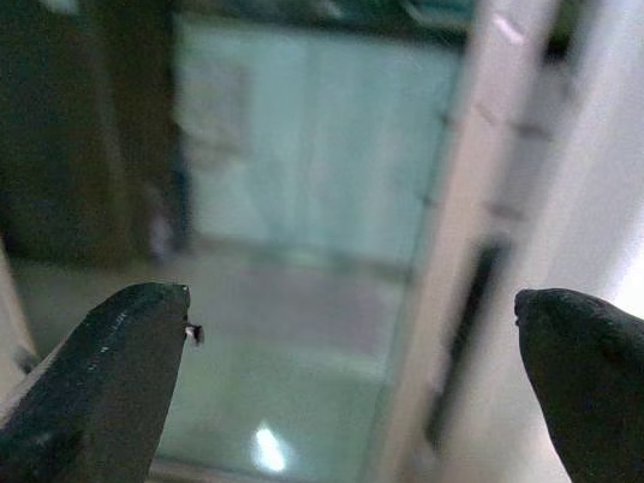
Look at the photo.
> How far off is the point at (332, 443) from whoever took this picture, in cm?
It's about 81.0 centimeters away.
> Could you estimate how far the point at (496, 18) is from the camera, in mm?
It's roughly 409 millimeters from the lens.
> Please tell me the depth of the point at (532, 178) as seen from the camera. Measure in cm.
45.6 centimeters.
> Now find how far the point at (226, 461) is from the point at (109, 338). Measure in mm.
Somewhere around 892 millimeters.
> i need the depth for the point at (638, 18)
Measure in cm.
Estimated at 33.8 centimeters.
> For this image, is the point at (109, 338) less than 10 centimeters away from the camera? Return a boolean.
true
